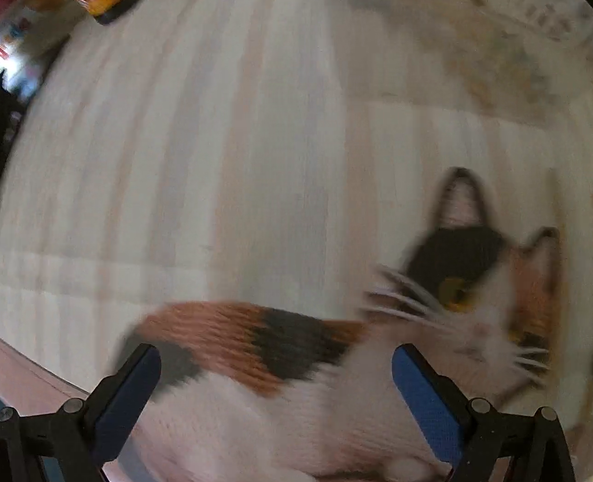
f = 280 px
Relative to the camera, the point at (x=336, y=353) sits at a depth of 118 mm.
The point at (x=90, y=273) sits 143 mm from the camera.
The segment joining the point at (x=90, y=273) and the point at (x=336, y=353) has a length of 154 mm.
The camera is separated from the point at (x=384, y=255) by 124 mm.
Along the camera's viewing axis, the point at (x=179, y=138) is 151 mm out.
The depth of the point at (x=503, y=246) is 116 mm.
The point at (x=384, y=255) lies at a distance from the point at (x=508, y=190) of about 84 mm.
